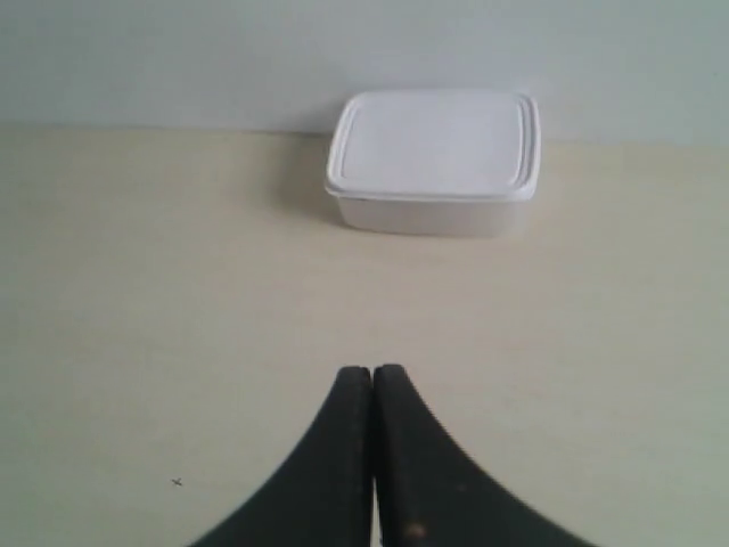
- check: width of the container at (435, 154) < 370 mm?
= Yes
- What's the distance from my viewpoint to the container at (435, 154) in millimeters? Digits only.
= 508
